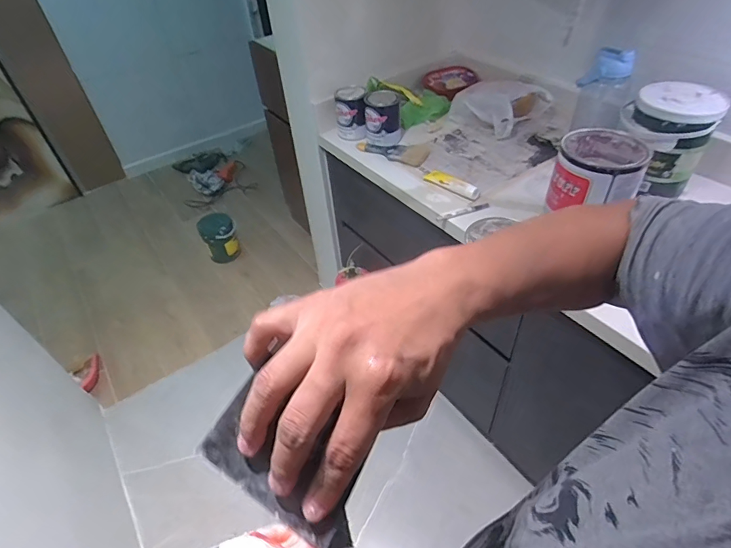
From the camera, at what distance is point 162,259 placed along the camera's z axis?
8.022ft

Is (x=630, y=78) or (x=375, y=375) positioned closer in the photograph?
(x=375, y=375)

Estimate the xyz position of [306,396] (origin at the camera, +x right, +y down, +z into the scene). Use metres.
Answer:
(-0.030, 0.063, 0.224)

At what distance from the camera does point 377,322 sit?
24.3 cm

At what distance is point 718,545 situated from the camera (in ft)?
0.702

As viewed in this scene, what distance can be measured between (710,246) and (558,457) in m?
1.090

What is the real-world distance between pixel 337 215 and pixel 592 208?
4.578 ft

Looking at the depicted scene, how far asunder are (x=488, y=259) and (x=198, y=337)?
6.668 feet

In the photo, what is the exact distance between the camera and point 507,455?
149.1 centimetres

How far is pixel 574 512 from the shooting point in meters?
0.310

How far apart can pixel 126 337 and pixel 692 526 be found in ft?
7.368

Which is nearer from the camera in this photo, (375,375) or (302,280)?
(375,375)

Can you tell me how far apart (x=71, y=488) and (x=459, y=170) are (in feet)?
4.429

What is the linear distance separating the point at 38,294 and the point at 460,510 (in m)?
2.405

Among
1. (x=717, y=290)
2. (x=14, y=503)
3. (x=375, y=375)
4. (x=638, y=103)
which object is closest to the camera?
(x=375, y=375)

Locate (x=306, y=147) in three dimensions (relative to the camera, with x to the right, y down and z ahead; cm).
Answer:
(-21.8, -47.0, 162.2)

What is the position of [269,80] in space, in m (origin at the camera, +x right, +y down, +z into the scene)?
(-0.458, -0.924, 2.085)

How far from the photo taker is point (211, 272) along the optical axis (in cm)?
234.1

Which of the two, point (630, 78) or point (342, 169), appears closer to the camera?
point (630, 78)

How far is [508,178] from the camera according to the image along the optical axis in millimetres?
1183

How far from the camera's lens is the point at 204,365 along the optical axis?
1.963m

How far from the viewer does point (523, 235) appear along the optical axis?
0.333m

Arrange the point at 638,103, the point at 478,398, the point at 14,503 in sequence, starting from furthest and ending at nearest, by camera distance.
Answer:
the point at 478,398 → the point at 638,103 → the point at 14,503
